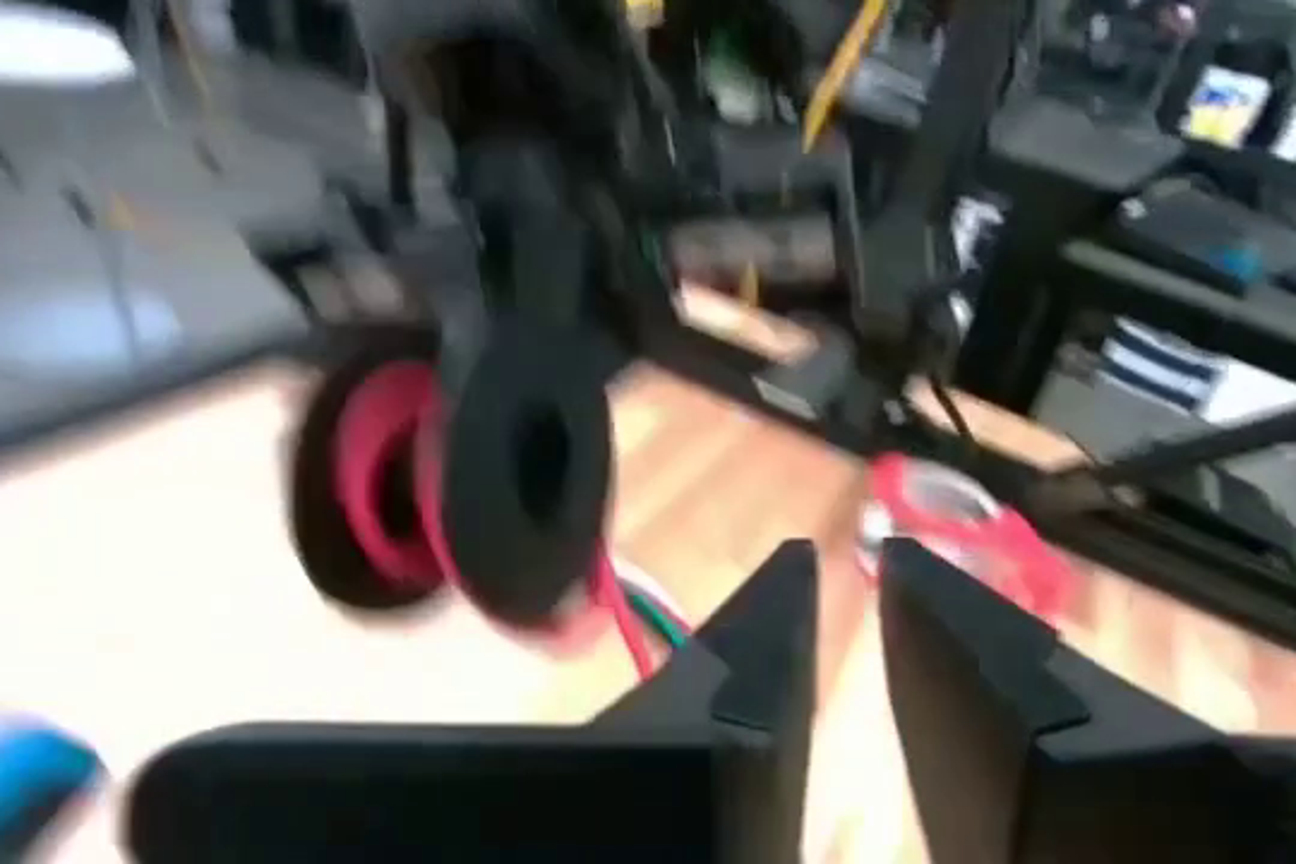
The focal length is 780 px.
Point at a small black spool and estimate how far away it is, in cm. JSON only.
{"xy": [526, 421], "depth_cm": 15.5}
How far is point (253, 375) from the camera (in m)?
0.53
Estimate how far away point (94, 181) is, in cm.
264.4
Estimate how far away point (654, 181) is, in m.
0.23
